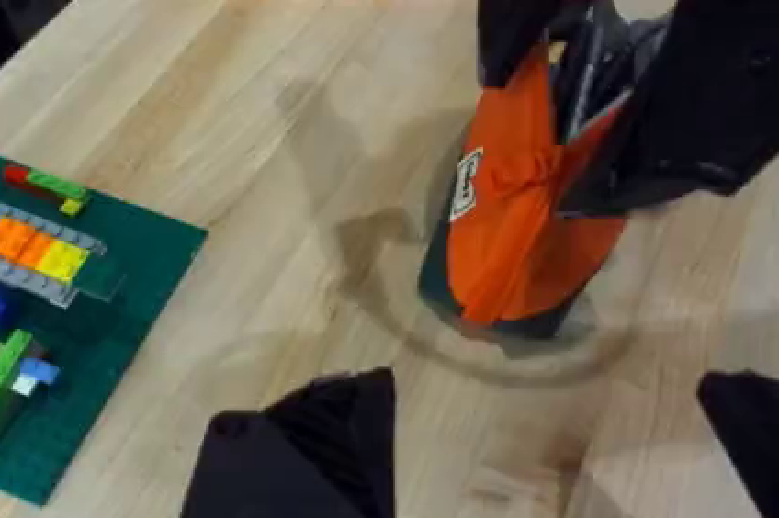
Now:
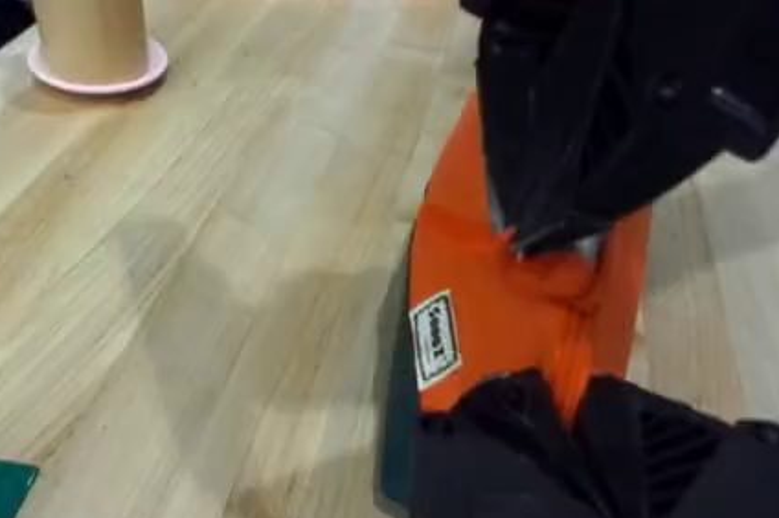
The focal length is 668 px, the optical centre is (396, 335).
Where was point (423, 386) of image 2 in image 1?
[453, 218]
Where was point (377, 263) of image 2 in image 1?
[459, 116]
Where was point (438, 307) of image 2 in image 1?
[473, 161]
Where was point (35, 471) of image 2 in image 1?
[206, 233]
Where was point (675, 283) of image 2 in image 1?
hidden
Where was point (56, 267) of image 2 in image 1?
[226, 90]
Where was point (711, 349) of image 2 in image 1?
[726, 228]
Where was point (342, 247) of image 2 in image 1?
[440, 98]
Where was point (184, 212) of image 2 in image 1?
[322, 54]
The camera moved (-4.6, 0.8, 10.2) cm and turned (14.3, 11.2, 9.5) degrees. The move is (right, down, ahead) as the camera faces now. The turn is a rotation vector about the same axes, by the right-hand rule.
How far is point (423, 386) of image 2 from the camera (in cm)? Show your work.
Match in image 1: (453, 218)
Lens distortion: small
Corrected for the turn = (453, 218) rotated by (-14.3, -11.2, -9.5) degrees = (316, 389)
Shift in x = 316 - 423 = -107 px
Pixels from centre = 316 - 396 = -80 px
Depth = (focal length × move right - pixels from centre × move ahead) / shift = (668 × (-4.6) - (-80) × 10.2) / (-107) = (-3072.8 - (-816)) / (-107) = -2256.8 / (-107) = 21.1 cm
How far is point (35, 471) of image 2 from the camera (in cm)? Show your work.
Match in image 1: (206, 233)
Lens distortion: small
Corrected for the turn = (206, 233) rotated by (-14.3, -11.2, -9.5) degrees = (53, 446)
Shift in y = 446 - 471 = -25 px
Pixels from centre = 446 - 335 = 111 px
Depth = (focal length × move down - pixels from centre × move ahead) / shift = (668 × 0.8 - 111 × 10.2) / (-25) = (534.4 - 1132.2) / (-25) = -597.8 / (-25) = 23.9 cm
